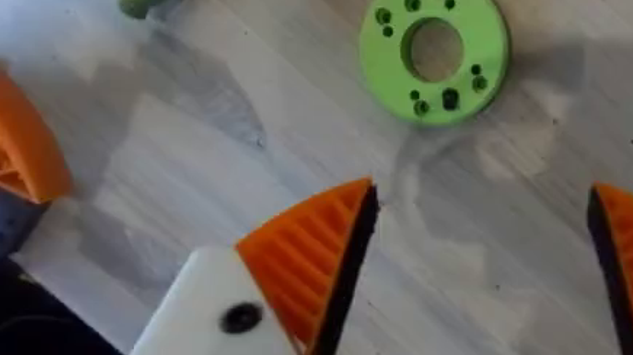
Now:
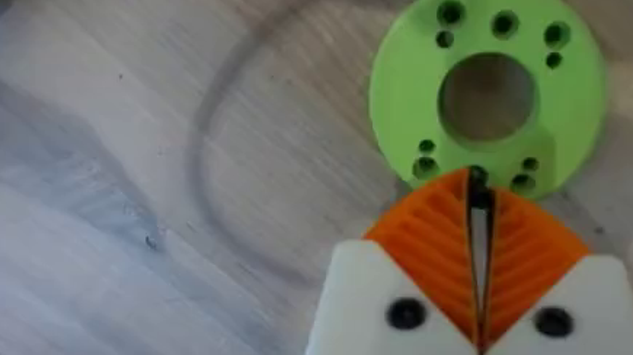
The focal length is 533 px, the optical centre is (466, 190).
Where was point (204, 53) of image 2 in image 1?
[294, 14]
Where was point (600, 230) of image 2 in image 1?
[555, 121]
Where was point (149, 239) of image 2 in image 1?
[259, 141]
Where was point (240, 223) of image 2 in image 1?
[314, 127]
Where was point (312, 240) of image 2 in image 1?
[359, 137]
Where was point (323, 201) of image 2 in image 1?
[366, 108]
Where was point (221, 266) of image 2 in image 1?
[302, 159]
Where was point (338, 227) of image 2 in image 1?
[376, 127]
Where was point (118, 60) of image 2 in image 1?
[245, 23]
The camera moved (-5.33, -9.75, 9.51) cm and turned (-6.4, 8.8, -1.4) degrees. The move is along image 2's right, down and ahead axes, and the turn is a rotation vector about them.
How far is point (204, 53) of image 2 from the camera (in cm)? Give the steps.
Same point in image 1: (294, 14)
Lens distortion: small
Without the rotation = (294, 14) rotated by (6.4, -8.8, 1.4) degrees = (193, -75)
Shift in y = -75 − 53 = -128 px
Pixels from centre = -75 − 190 = -265 px
Depth = (focal length × move down − pixels from centre × move ahead) / shift = (533 × (-9.75) − (-265) × 9.51) / (-128) = (-5196.75 − (-2520.15)) / (-128) = -2676.6 / (-128) = 20.9 cm
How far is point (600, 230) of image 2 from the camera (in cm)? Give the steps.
Same point in image 1: (555, 121)
Lens distortion: small
Without the rotation = (555, 121) rotated by (6.4, -8.8, 1.4) degrees = (476, 62)
Shift in y = 62 − 230 = -168 px
Pixels from centre = 62 − 190 = -128 px
Depth = (focal length × move down − pixels from centre × move ahead) / shift = (533 × (-9.75) − (-128) × 9.51) / (-168) = (-5196.75 − (-1217.28)) / (-168) = -3979.47 / (-168) = 23.7 cm
